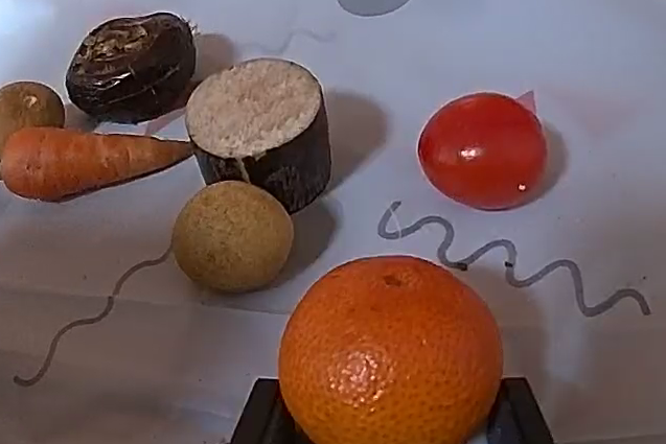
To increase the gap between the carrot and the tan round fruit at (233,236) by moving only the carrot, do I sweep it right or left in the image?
left
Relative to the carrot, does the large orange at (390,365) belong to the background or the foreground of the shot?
the foreground
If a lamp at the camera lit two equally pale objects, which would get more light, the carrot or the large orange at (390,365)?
the large orange
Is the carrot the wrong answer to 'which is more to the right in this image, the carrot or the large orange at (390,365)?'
yes
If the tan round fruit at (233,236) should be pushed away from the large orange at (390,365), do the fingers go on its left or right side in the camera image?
right
